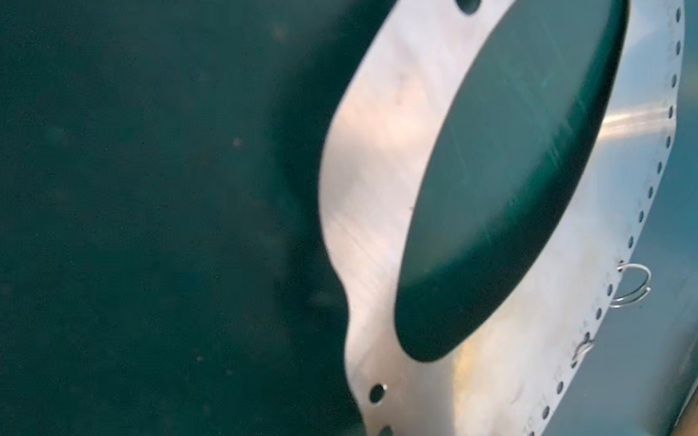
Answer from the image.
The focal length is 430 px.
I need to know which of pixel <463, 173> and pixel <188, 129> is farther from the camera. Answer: pixel <463, 173>
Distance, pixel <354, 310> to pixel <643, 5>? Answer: approximately 12.0cm
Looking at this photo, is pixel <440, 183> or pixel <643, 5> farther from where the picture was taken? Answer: pixel <643, 5>
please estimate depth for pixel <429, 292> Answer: approximately 10.6cm
